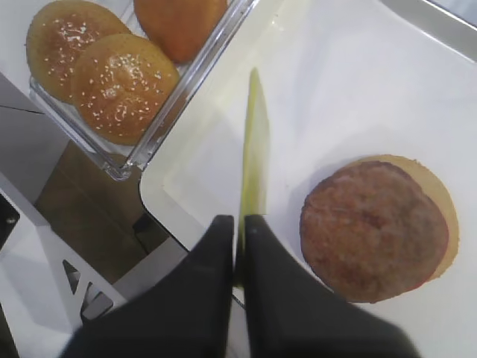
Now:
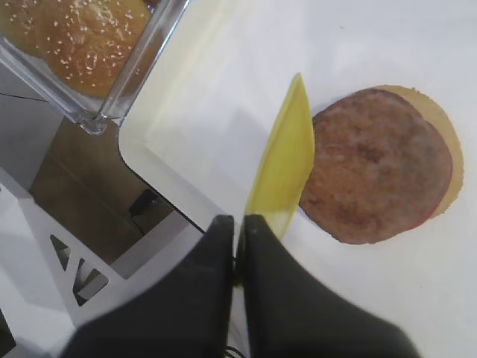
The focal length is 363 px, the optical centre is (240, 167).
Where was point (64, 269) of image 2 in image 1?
[73, 293]
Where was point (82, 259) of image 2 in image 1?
[90, 283]
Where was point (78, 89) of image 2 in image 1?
[106, 137]
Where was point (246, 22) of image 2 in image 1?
[263, 84]
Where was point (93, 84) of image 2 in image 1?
[120, 134]
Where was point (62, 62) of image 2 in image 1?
[94, 114]
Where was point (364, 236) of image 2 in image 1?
[364, 295]
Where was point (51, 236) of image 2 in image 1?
[64, 260]
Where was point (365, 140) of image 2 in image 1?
[369, 208]
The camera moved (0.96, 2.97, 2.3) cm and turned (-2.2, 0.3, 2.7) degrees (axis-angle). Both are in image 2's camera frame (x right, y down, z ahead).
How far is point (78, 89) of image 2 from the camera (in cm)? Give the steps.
Same point in image 1: (106, 137)
Lens distortion: small
Without the rotation = (106, 137) rotated by (2.2, -0.3, -2.7) degrees = (102, 129)
Shift in y = 129 − 89 = 40 px
Pixels from centre = 129 − 167 = -38 px
Depth = (focal length × move down − pixels from centre × move ahead) / shift = (363 × 2.97 − (-38) × 2.3) / 40 = (1078.11 − (-87.4)) / 40 = 1165.51 / 40 = 29.1 cm
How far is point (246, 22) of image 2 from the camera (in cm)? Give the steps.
Same point in image 1: (263, 84)
Lens distortion: small
Without the rotation = (263, 84) rotated by (2.2, -0.3, -2.7) degrees = (257, 68)
Shift in y = 68 − 22 = 46 px
Pixels from centre = 68 − 167 = -99 px
Depth = (focal length × move down − pixels from centre × move ahead) / shift = (363 × 2.97 − (-99) × 2.3) / 46 = (1078.11 − (-227.7)) / 46 = 1305.81 / 46 = 28.4 cm
